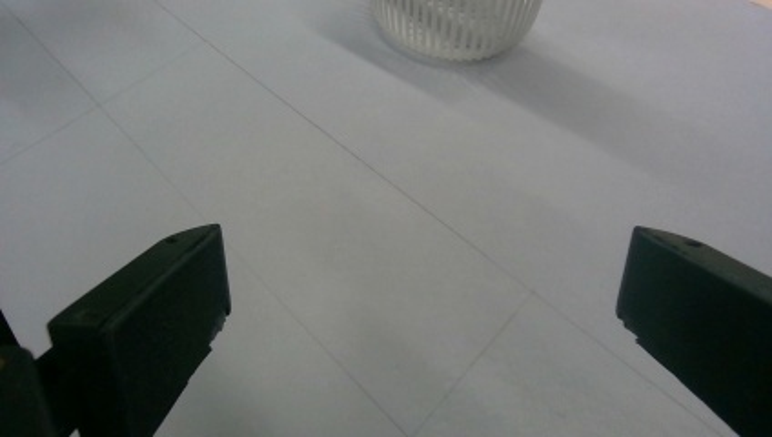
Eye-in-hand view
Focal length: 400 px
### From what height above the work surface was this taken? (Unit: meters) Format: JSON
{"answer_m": 0.199}

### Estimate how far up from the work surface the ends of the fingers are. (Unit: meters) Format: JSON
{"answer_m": 0.097}

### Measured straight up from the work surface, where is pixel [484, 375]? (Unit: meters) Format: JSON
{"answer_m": 0.000}

